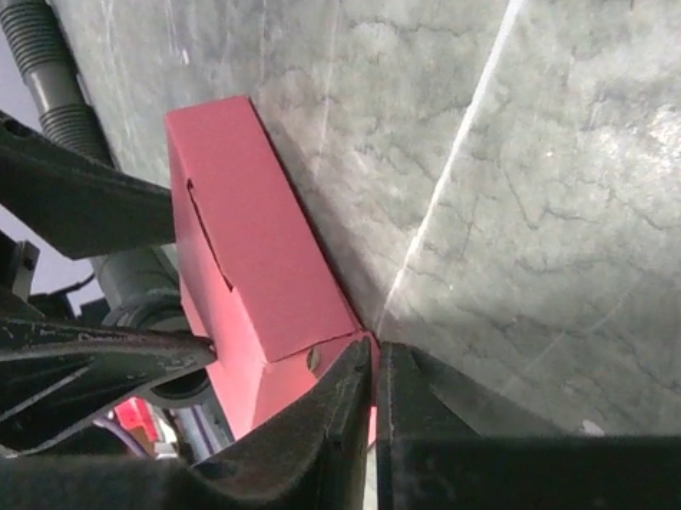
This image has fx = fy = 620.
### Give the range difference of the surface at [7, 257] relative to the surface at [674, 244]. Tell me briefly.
My estimate is 20.2 cm.

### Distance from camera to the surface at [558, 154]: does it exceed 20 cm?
No.

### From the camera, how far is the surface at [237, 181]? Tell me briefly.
I'd say 17.7 cm.

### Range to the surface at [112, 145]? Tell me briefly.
It's 54.8 cm away.

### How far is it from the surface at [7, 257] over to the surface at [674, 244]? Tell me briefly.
My estimate is 26.9 cm.

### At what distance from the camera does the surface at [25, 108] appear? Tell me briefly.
71.7 cm from the camera.

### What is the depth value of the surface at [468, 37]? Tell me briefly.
It's roughly 9.3 cm from the lens.

